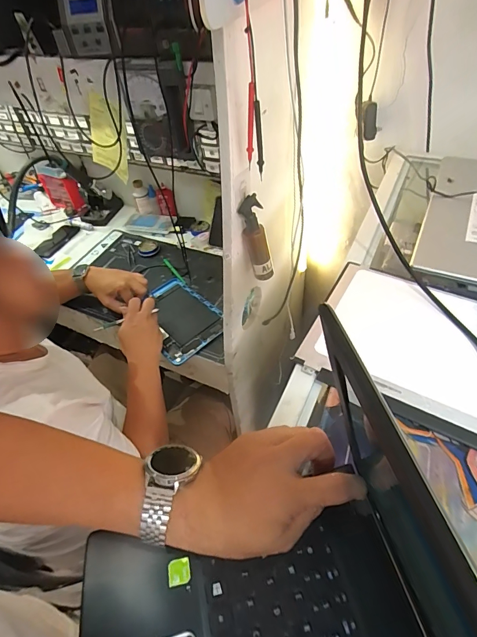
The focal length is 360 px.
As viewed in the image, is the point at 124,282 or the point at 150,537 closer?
the point at 150,537

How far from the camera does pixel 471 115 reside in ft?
2.515

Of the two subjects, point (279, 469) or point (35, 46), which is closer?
point (279, 469)

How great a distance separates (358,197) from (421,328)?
59.9cm

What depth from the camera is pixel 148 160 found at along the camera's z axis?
947 millimetres

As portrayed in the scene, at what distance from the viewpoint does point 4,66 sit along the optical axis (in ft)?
2.308

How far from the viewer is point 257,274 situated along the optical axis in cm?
69.0

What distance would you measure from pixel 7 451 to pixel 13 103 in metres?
0.830

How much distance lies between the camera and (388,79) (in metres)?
0.750

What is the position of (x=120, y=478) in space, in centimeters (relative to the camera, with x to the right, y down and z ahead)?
(-9.7, 13.1, 30.1)

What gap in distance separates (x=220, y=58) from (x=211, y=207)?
0.632 meters

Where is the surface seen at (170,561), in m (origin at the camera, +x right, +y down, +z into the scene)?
(-0.058, 0.208, 0.316)

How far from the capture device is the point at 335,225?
3.368ft

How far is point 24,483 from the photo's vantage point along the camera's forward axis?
284 millimetres

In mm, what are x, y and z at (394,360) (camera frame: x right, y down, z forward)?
(188, 51, 444)

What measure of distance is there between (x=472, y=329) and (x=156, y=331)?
58.5 cm

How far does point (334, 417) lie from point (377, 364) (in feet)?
0.284

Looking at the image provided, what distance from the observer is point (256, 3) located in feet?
1.630

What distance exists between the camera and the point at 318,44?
627 mm

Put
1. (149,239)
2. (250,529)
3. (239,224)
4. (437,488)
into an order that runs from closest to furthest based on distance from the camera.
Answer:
(250,529)
(437,488)
(239,224)
(149,239)

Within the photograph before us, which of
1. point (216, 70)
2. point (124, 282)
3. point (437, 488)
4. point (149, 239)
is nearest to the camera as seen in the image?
point (437, 488)

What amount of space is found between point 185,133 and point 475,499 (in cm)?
63.0
